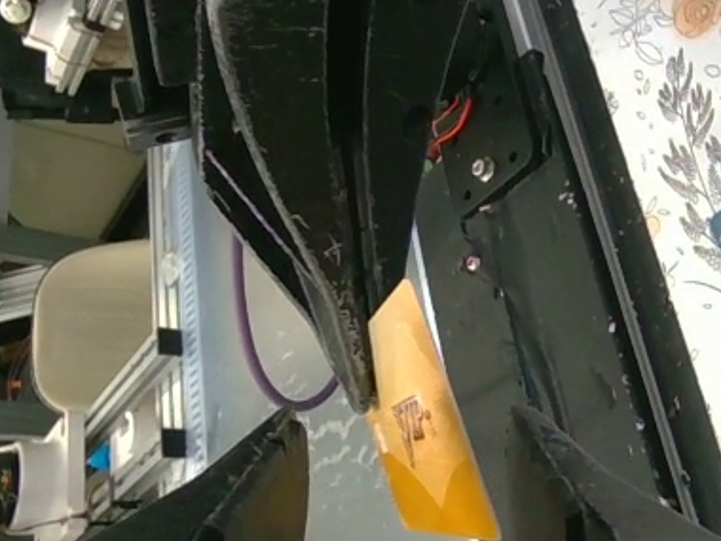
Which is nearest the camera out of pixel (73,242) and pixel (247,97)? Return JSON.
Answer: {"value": "pixel (247,97)"}
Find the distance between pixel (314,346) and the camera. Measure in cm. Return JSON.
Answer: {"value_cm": 61.8}
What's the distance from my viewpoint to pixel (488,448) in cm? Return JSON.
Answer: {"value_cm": 43.8}
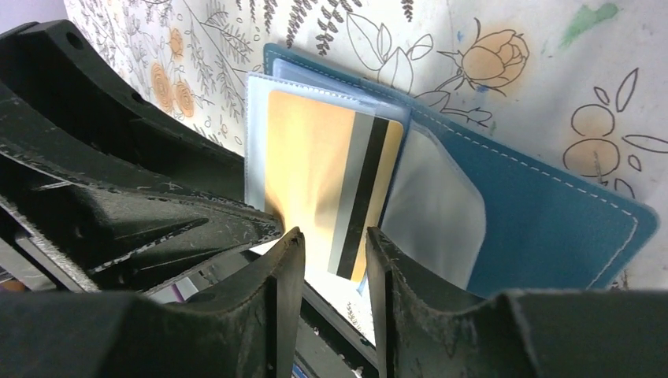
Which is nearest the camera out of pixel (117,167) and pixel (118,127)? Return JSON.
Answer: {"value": "pixel (117,167)"}
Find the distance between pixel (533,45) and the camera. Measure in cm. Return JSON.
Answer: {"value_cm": 9.3}
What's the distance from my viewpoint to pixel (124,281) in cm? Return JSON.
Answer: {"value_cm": 15.0}
